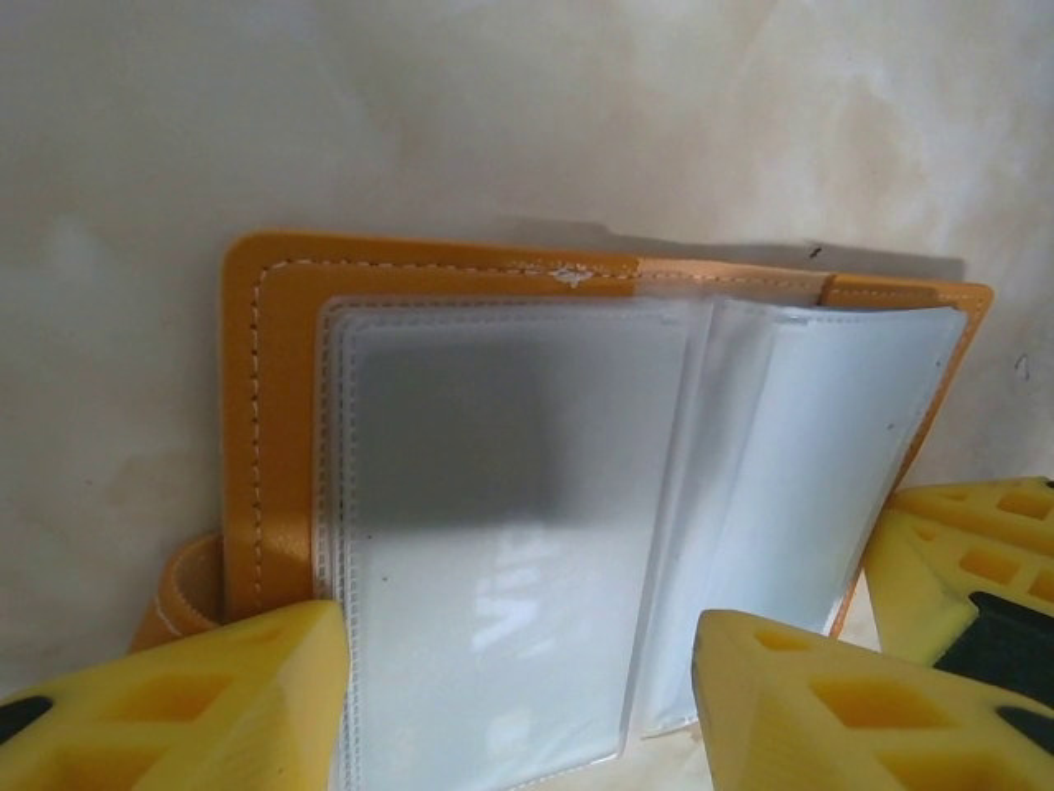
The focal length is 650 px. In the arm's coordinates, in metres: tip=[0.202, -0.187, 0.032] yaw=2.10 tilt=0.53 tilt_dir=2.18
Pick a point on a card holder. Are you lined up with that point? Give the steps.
Card holder: pixel (554, 478)
Spot straight below the gripper: (487, 594)
Gap right in the image ≈ 0.011 m
Gap up in the image ≈ 0.018 m
Image right, in the arm's axes = (cos(yaw), sin(yaw)) = (cos(2.10), sin(2.10)) = (-0.505, 0.863)
Image up, in the arm's axes = (-sin(yaw), cos(yaw)) = (-0.863, -0.505)
Move = gap right × image right + gap up × image up = 0.011 × (-0.505, 0.863) + 0.018 × (-0.863, -0.505) = (-0.021, 0.000) m
New position = tip + move = (0.202, -0.187) + (-0.021, 0.000) = (0.181, -0.187) m
Length of the move = √((-0.021)² + 0.000²) = 0.021 m
Lined up (within 0.02 m)? 0.021 ≥ 0.02, so no
